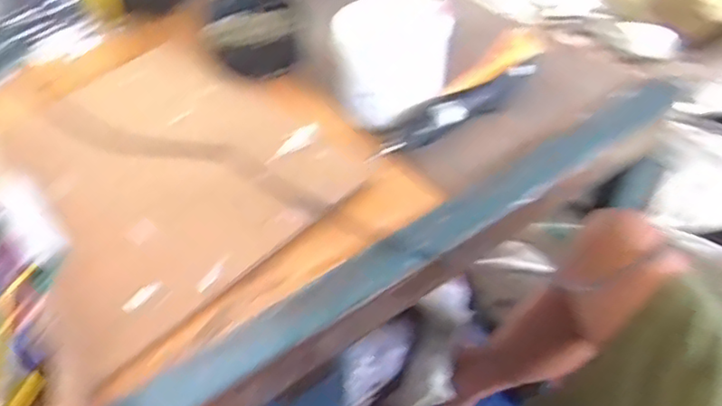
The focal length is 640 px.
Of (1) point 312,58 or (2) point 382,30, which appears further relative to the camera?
(1) point 312,58

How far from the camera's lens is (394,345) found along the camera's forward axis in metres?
1.041

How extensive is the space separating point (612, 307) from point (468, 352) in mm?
344

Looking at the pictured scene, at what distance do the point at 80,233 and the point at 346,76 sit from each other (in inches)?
12.48

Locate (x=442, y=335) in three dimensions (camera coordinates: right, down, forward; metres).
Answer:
(0.130, 0.212, 1.031)

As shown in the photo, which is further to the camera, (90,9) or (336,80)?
(90,9)

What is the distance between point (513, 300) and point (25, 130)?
869mm

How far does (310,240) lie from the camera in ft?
1.794

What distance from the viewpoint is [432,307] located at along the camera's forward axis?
106.2 cm

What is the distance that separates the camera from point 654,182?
1516mm

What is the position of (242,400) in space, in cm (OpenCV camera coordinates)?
(-9.5, 15.9, 50.4)

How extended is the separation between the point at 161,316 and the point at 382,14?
36.6 cm

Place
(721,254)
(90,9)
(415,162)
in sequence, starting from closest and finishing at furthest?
(415,162) → (90,9) → (721,254)

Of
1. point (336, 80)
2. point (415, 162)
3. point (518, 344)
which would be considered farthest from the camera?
point (518, 344)

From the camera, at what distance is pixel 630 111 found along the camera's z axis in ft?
2.436

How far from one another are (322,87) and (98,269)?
1.067ft

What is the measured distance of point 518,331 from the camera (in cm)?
90.0

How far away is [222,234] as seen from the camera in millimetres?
563

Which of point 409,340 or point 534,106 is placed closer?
point 534,106

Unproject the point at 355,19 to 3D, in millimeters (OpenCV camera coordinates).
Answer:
(-7, -187, 655)

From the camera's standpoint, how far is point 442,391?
107.5cm

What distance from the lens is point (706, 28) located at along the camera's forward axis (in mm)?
1817

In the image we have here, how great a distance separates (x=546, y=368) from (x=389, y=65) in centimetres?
53.2
